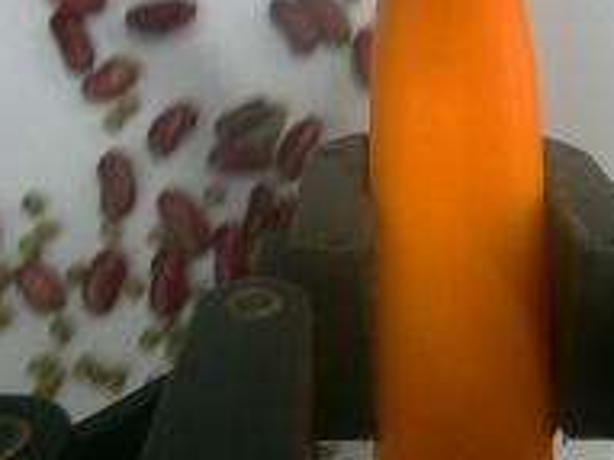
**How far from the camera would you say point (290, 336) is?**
67 mm

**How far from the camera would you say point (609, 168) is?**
195 mm

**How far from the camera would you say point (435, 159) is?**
73 mm

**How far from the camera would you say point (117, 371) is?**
167 mm

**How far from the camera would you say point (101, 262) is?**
168 mm

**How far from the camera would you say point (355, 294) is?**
73 mm

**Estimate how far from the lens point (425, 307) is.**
75 mm

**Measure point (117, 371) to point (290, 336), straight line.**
111 mm

